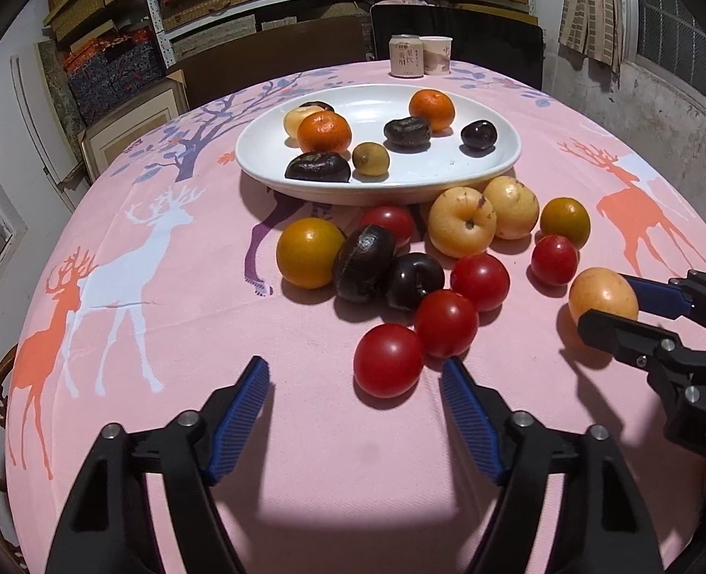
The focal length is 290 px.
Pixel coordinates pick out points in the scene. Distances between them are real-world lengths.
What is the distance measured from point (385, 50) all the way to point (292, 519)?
1.418m

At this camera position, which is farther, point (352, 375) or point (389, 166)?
point (389, 166)

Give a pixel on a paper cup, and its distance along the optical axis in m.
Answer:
(436, 54), 0.407 m

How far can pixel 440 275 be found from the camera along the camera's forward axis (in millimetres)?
134

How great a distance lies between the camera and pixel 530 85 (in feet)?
3.615

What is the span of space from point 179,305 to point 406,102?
0.322 metres

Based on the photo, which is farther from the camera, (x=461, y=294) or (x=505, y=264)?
(x=505, y=264)

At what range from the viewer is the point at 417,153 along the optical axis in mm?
228

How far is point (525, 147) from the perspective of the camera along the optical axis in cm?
24.6

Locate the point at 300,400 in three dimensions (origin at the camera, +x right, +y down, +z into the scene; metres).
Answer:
(-0.024, 0.051, 0.123)

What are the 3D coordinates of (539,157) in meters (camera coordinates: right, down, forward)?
(0.192, -0.134, 0.232)

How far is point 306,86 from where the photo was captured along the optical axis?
1.461 ft

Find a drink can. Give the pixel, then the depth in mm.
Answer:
[405, 54], 396 mm

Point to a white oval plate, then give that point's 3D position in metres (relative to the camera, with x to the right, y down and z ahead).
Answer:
(378, 188), at (0.014, -0.053, 0.150)

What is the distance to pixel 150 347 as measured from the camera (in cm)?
14.3

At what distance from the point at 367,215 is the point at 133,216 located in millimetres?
258

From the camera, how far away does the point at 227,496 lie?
0.310ft

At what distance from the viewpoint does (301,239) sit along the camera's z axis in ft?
0.454

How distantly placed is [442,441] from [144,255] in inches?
9.77

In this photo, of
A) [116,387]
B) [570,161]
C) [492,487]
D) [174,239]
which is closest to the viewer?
[492,487]
